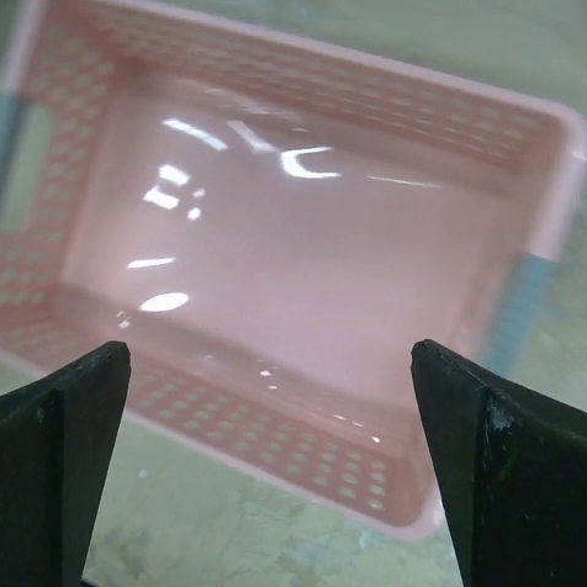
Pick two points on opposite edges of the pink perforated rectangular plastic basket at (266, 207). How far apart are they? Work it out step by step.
Physical size ≈ 20.9 cm
Edge pixels: (177, 438), (323, 44)
Apparent size = sqrt((323 - 177)^2 + (438 - 44)^2) = 420 px
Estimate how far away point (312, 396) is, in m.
0.318
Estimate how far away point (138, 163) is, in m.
0.340
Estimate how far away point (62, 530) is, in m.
0.102
